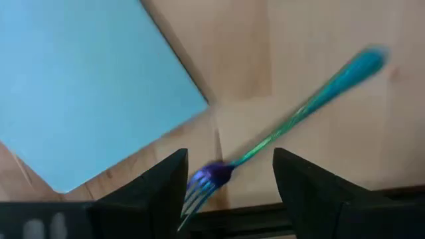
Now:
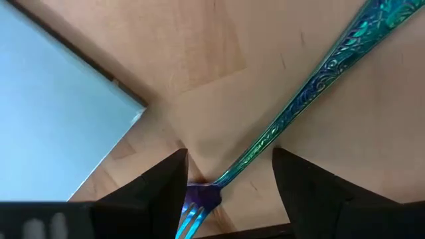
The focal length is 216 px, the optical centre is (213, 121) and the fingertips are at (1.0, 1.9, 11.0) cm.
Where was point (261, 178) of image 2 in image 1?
[262, 167]
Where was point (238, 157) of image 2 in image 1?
[249, 149]
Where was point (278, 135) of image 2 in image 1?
[279, 136]
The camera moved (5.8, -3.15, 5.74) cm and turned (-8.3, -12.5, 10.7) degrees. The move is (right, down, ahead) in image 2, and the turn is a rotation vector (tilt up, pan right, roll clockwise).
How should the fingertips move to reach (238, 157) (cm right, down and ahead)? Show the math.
Same point in image 1: (249, 149)
Lens distortion: small
Corrected for the turn = (249, 149) rotated by (8.3, 12.5, -10.7) degrees = (301, 106)
Disparity in x = 301 - 238 = 63 px
Pixels from centre = 301 - 213 = 88 px
Depth = (focal length * move right - pixels from centre * move ahead) / disparity = (216 * 5.8 - 88 * 5.74) / 63 = (1252.8 - 505.12) / 63 = 747.68 / 63 = 11.9 cm
Right of the camera = (x - centre x) * depth / focal length = (238 - 213) * 11.9 / 216 = 1.4 cm
Down from the camera = (y - centre y) * depth / focal length = (157 - 121) * 11.9 / 216 = 2.0 cm
From the fingertips = (right, down, depth) - fingertips = (1.4, 2.0, 11.9) - (1.0, 1.9, 11.0) = (0.4, 0.1, 0.9) cm
Is that point where the fingertips would close? maybe
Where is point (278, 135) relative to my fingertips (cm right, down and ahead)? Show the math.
Same point in image 1: (279, 136)
Lens distortion: small
Corrected for the turn = (279, 136) rotated by (8.3, 12.5, -10.7) degrees = (334, 86)
Disparity in x = 334 - 278 = 56 px
Pixels from centre = 334 - 213 = 121 px
Depth = (focal length * move right - pixels from centre * move ahead) / disparity = (216 * 5.8 - 121 * 5.74) / 56 = (1252.8 - 694.54) / 56 = 558.26 / 56 = 10.0 cm
Right of the camera = (x - centre x) * depth / focal length = (278 - 213) * 10.0 / 216 = 3.0 cm
Down from the camera = (y - centre y) * depth / focal length = (135 - 121) * 10.0 / 216 = 0.6 cm
From the fingertips = (right, down, depth) - fingertips = (3.0, 0.6, 10.0) - (1.0, 1.9, 11.0) = (2.0, -1.3, -1.0) cm
Is that point where the fingertips would close? maybe
